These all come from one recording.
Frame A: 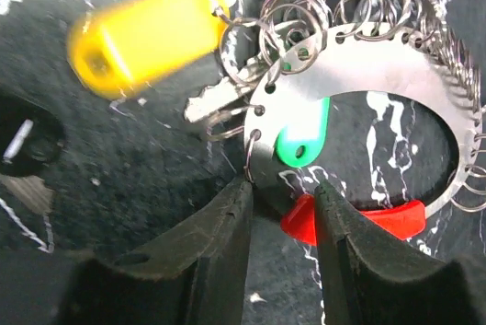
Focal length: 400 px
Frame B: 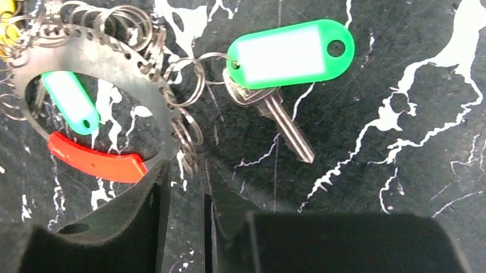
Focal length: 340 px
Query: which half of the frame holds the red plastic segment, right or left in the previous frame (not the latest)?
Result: Right
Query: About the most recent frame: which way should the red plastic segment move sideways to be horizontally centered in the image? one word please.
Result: Right
